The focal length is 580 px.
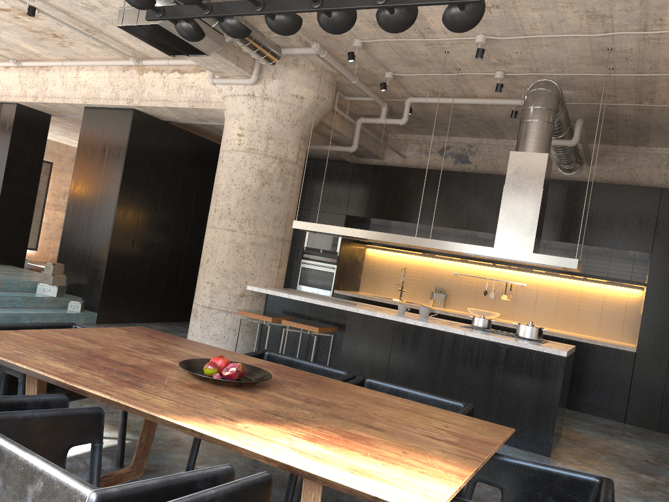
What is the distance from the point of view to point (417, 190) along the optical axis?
882 centimetres

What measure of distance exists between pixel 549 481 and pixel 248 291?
4937 mm

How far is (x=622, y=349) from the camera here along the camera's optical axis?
741 centimetres

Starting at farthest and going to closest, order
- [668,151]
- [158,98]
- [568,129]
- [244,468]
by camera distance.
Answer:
[668,151] > [158,98] > [568,129] > [244,468]

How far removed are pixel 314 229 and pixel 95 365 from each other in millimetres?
4243

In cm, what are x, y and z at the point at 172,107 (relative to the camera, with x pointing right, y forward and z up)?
(-211, 755, 187)

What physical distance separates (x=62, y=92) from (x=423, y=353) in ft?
21.5

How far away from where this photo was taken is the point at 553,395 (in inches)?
203

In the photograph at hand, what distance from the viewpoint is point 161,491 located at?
1565 mm

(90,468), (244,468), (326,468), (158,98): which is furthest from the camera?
(158,98)

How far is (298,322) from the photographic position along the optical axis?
6087mm

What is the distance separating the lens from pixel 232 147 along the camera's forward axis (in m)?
6.96

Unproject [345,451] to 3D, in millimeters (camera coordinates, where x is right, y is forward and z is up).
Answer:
(37, 1964, -679)

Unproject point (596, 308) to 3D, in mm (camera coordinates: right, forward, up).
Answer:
(3830, 8481, -846)

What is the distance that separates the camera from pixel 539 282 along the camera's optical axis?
29.1ft

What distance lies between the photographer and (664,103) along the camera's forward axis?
6.59m

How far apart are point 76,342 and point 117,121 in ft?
19.3

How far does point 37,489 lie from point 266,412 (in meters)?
0.93

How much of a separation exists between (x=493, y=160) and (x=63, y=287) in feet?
22.1

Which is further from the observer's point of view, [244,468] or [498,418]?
[498,418]

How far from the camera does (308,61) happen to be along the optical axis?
267 inches

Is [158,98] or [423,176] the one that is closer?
[158,98]

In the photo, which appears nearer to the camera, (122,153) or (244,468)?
(244,468)
